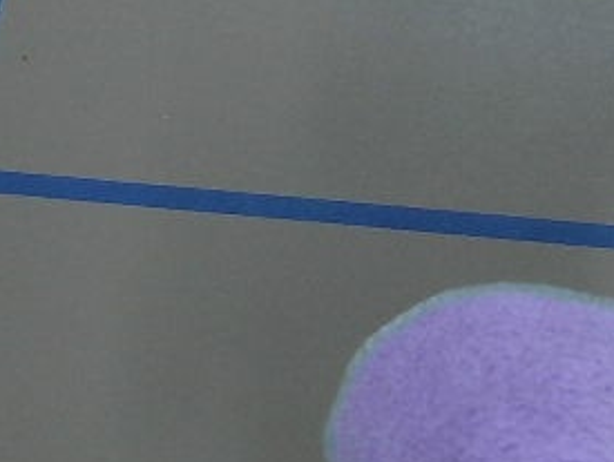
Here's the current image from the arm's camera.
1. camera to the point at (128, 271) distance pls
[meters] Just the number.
0.459
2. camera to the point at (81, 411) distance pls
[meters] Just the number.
0.455
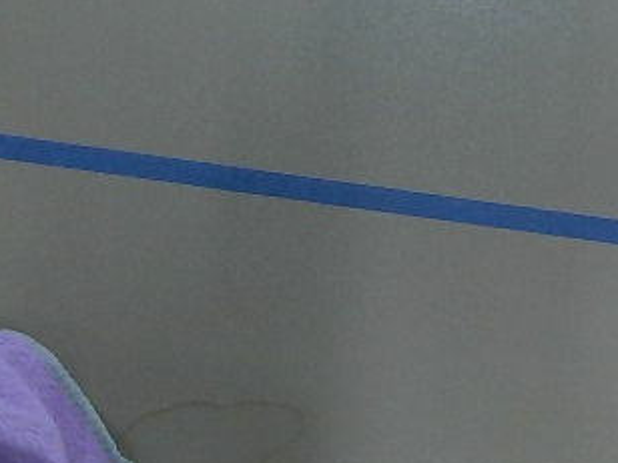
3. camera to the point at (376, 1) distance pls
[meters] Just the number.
0.395
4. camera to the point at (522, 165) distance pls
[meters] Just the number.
0.381
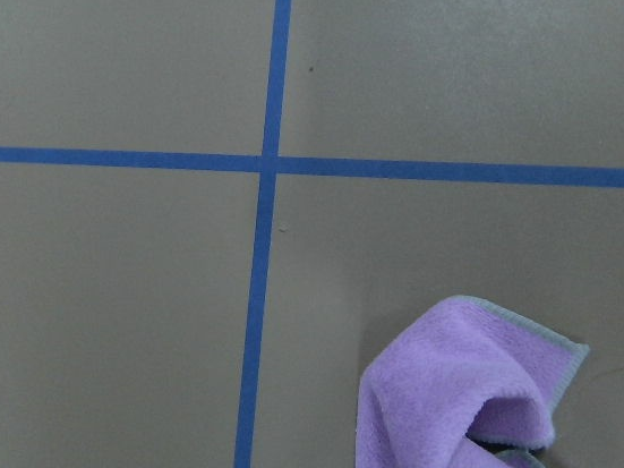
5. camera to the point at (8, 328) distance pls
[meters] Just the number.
0.340
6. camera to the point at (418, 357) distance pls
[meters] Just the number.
0.259
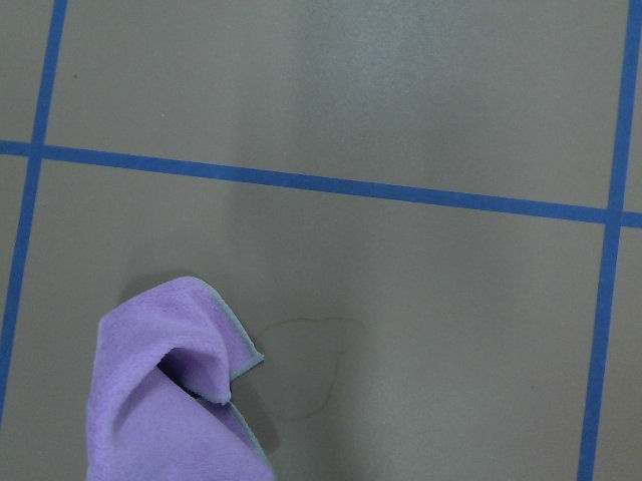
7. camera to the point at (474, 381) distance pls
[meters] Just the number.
0.306
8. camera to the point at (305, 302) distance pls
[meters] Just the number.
0.315
